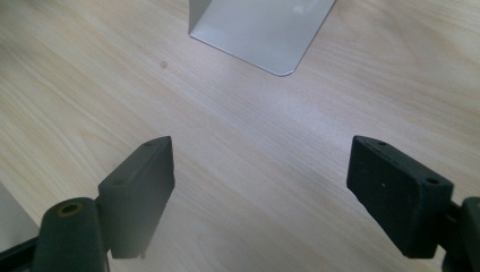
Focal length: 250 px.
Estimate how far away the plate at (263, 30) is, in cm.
18.0
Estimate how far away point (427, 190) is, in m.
0.06
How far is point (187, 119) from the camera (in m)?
0.17
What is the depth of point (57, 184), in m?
0.18
